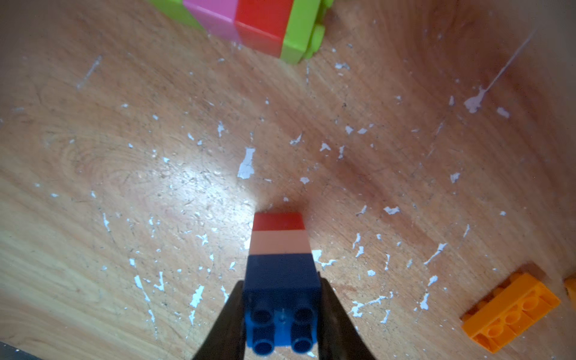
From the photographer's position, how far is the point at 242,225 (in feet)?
0.448

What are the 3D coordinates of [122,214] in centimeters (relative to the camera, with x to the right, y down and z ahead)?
(-10.4, 2.4, 13.1)

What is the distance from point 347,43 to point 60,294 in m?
0.248

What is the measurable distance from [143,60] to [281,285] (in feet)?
0.408

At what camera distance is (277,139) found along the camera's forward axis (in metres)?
0.121

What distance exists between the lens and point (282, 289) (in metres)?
0.080

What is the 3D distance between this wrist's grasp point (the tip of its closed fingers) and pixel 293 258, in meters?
0.014

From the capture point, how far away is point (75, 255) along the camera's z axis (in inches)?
5.43

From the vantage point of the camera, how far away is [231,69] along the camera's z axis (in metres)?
0.109

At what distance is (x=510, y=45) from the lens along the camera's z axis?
11.1cm

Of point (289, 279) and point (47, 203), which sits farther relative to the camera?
point (47, 203)

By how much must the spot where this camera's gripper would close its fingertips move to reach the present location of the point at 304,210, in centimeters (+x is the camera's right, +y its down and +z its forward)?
(1.5, -2.9, 4.0)

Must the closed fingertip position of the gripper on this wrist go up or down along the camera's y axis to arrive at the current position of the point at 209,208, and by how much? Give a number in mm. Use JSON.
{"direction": "up", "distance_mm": 30}

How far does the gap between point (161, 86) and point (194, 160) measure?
0.134 ft

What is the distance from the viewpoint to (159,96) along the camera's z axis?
111mm

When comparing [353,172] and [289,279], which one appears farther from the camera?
[353,172]

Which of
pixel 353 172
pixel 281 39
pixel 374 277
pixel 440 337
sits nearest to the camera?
pixel 281 39

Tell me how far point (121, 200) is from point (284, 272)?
113mm

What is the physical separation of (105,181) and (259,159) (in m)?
0.096

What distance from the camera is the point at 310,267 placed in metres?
0.091

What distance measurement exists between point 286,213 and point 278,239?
2.6 cm

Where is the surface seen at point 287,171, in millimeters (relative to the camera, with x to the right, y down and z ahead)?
(3, -2, 127)

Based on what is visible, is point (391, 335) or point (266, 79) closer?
point (266, 79)

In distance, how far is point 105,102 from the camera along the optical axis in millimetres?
111

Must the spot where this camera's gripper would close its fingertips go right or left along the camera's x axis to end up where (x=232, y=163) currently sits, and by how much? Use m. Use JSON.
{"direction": "left", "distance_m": 0.031}

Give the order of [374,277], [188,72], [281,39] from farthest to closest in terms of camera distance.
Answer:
[374,277]
[188,72]
[281,39]

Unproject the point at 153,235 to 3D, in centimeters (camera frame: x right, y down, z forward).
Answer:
(-8.7, 3.8, 13.6)
